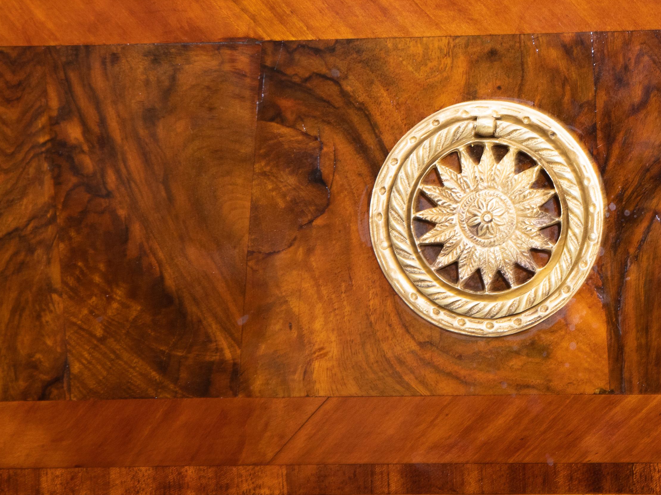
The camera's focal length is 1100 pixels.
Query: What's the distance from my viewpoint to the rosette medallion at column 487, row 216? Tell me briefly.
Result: It's about 11.8 inches away.
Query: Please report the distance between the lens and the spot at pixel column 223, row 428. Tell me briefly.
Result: Around 12.1 inches.
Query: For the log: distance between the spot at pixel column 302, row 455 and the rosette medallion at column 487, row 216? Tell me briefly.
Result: Around 3.3 inches, point to point.
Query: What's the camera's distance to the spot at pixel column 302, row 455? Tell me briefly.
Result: Estimated at 12.1 inches.
